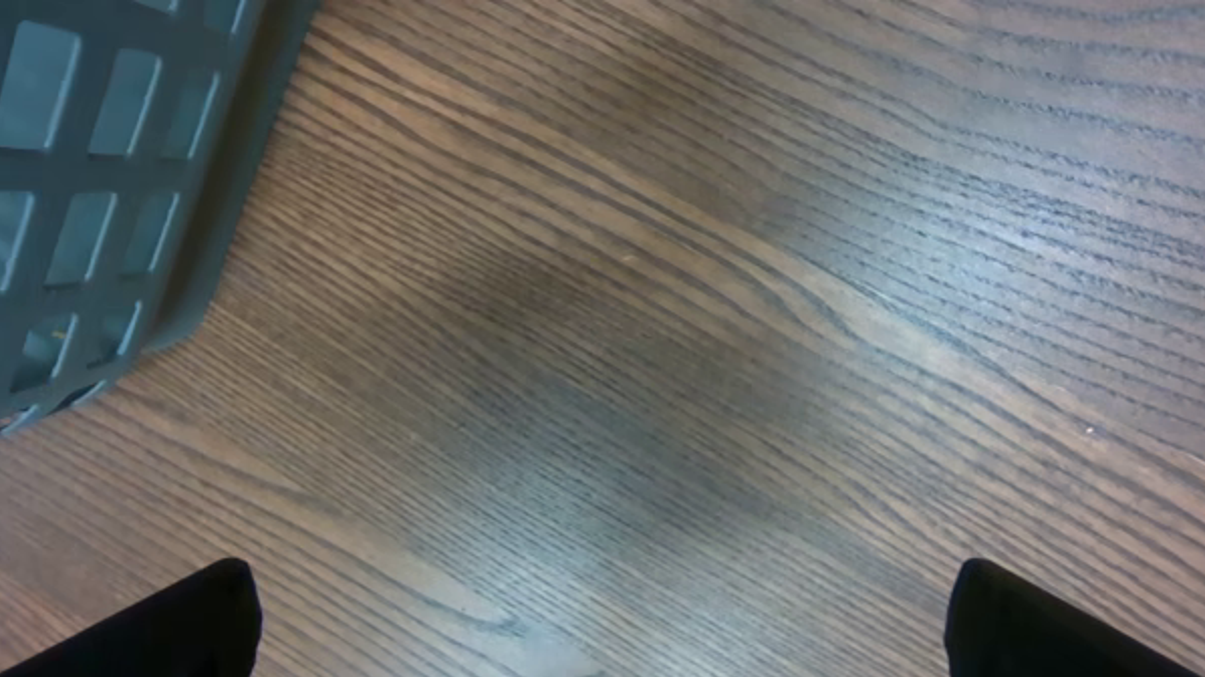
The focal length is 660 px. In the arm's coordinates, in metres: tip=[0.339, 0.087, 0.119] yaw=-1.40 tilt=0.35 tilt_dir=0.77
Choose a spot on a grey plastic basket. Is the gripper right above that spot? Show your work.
Grey plastic basket: at (136, 152)
Spot straight below the gripper: (667, 402)
Error right in the image: about -0.135 m
Error up in the image: about 0.074 m
Image right, in the arm's axes = (cos(yaw), sin(yaw)) = (cos(-1.40), sin(-1.40)) = (0.170, -0.985)
Image up, in the arm's axes = (-sin(yaw), cos(yaw)) = (0.985, 0.170)
Move = error right * image right + error up * image up = -0.135 * (0.170, -0.985) + 0.074 * (0.985, 0.170) = (0.050, 0.146) m
New position = tip + move = (0.339, 0.087) + (0.050, 0.146) = (0.389, 0.233) m
Length of the move = sqrt(0.050^2 + 0.146^2) = 0.154 m
Lined up (within 0.02 m)? 0.154 >= 0.02, so no
